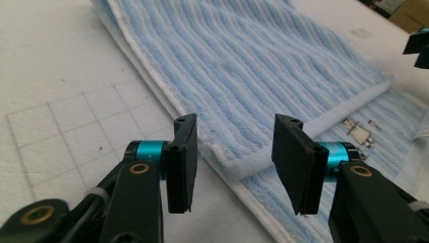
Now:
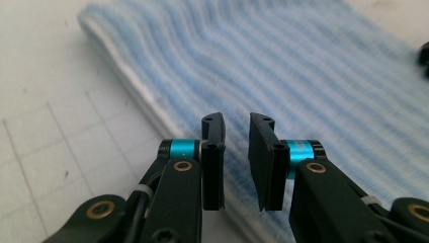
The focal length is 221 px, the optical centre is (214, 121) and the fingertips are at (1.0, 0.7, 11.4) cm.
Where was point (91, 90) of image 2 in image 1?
[117, 84]
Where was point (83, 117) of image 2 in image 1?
[111, 105]
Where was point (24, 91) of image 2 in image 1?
[62, 81]
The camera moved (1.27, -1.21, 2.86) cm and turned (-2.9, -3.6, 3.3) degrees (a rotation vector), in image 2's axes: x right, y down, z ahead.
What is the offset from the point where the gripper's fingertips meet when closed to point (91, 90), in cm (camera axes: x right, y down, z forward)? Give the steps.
Match in image 1: (117, 84)
Lens distortion: small
With the camera's turn undone = (117, 84) rotated by (2.9, 3.6, -3.3) degrees = (130, 79)
Parallax in x = 130 - 91 = 39 px
Pixels from centre = 130 - 214 = -84 px
Depth = (focal length * move right - pixels from centre * move ahead) / parallax = (221 * 1.27 - (-84) * 2.86) / 39 = (280.67 - (-240.24)) / 39 = 520.91 / 39 = 13.4 cm
Right of the camera = (x - centre x) * depth / focal length = (91 - 214) * 13.4 / 221 = -7.5 cm
Down from the camera = (y - centre y) * depth / focal length = (90 - 121) * 13.4 / 221 = -1.9 cm
Offset = (right, down, depth) - fingertips = (-7.5, -1.9, 13.4) - (1.0, 0.7, 11.4) = (-8.5, -2.6, 2.0) cm
Would the fingertips close on that exact spot? no
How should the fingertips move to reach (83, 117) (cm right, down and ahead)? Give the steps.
Match in image 1: (111, 105)
Lens distortion: small
With the camera's turn undone = (111, 105) rotated by (2.9, 3.6, -3.3) degrees = (126, 100)
Parallax in x = 126 - 83 = 43 px
Pixels from centre = 126 - 214 = -88 px
Depth = (focal length * move right - pixels from centre * move ahead) / parallax = (221 * 1.27 - (-88) * 2.86) / 43 = (280.67 - (-251.68)) / 43 = 532.35 / 43 = 12.4 cm
Right of the camera = (x - centre x) * depth / focal length = (83 - 214) * 12.4 / 221 = -7.4 cm
Down from the camera = (y - centre y) * depth / focal length = (117 - 121) * 12.4 / 221 = -0.2 cm
Offset = (right, down, depth) - fingertips = (-7.4, -0.2, 12.4) - (1.0, 0.7, 11.4) = (-8.4, -0.9, 1.0) cm
Would the fingertips close on that exact spot? no
